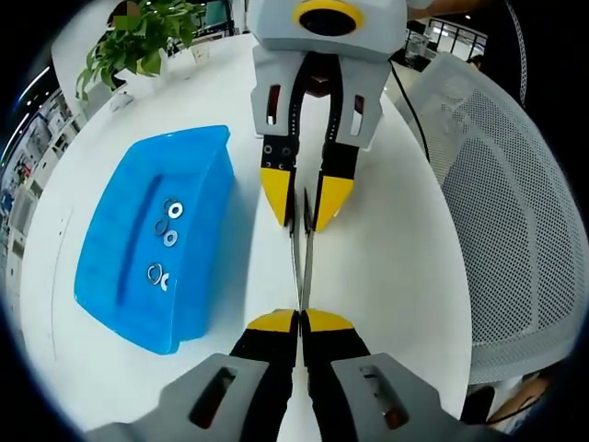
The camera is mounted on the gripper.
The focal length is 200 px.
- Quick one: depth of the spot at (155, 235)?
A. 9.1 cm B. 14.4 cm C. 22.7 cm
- B
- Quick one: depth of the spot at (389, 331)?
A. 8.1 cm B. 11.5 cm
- B
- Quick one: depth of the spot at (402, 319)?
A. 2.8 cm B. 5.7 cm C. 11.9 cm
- C
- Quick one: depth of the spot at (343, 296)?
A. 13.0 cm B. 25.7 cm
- A
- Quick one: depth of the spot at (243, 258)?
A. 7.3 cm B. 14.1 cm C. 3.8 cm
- B
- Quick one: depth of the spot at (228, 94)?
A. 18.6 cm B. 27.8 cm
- B
